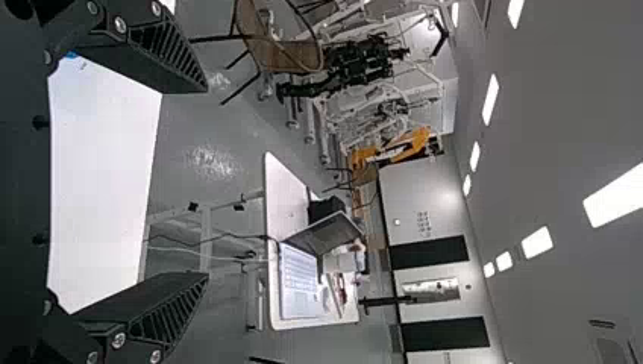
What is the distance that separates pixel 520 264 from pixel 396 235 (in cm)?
444.2

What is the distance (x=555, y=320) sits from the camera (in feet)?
14.805

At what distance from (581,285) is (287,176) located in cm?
386.6

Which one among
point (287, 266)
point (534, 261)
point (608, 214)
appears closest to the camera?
point (287, 266)

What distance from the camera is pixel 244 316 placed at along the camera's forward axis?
2056 mm

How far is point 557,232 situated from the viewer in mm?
3926

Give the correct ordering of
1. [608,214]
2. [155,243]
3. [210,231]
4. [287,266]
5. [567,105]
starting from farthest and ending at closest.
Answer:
[567,105]
[608,214]
[155,243]
[210,231]
[287,266]

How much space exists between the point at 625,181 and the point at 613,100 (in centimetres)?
60.4

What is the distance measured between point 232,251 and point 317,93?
1931 mm

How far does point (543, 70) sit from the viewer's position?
3423 mm

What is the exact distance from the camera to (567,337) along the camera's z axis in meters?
4.170

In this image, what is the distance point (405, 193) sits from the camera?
994.0 centimetres

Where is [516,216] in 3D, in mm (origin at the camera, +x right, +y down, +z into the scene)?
(3127, 588, 5399)

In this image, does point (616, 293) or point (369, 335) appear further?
point (369, 335)

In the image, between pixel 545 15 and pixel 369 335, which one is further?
pixel 369 335

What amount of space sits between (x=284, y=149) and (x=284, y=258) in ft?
7.711

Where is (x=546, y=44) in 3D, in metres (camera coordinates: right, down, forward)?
(2.198, -1.359, 3.261)

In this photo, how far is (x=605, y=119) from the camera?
255.8cm

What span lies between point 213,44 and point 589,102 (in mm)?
3058

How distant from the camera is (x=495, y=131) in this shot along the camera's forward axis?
5630 mm

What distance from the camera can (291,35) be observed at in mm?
4158

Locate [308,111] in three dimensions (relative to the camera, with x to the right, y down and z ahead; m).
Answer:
(-0.233, -0.892, 4.255)
